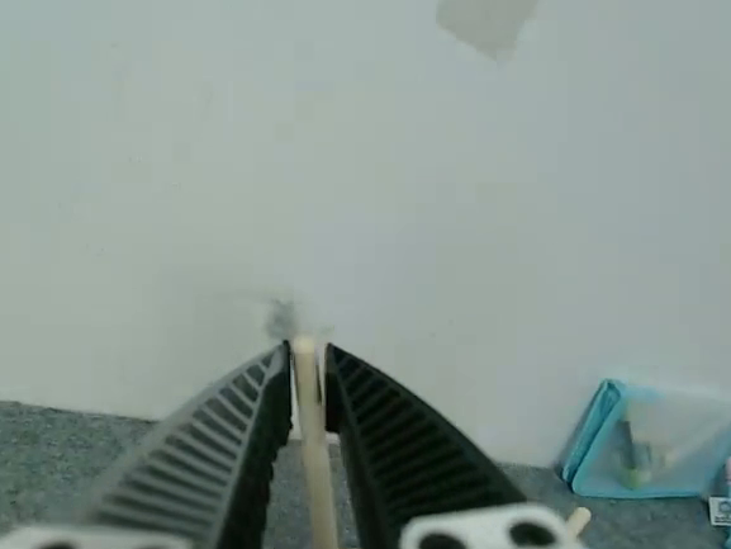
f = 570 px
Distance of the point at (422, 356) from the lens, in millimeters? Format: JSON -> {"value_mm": 452}
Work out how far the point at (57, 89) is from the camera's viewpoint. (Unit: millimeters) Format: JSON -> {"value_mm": 280}
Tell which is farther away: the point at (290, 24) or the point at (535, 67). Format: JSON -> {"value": "point at (535, 67)"}
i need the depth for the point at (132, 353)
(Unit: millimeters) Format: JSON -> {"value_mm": 386}
